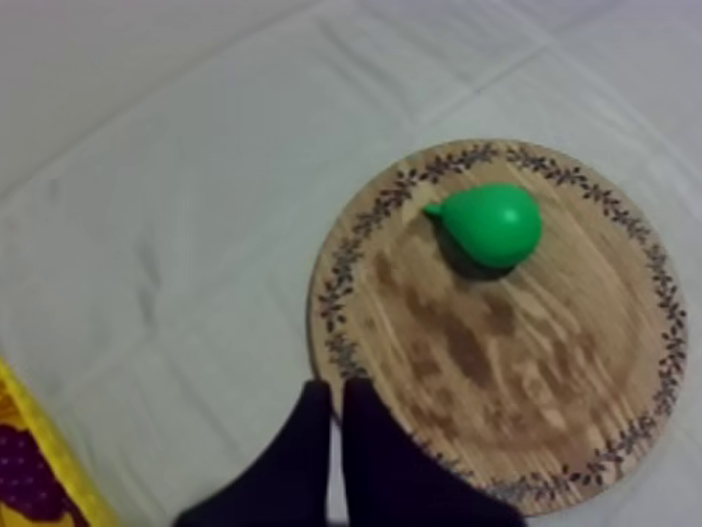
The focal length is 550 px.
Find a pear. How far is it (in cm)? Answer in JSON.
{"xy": [488, 215], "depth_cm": 40.4}
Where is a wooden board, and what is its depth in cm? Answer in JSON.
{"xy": [521, 363], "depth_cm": 39.2}
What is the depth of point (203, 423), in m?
0.398
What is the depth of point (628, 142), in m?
0.464
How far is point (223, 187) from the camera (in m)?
0.484
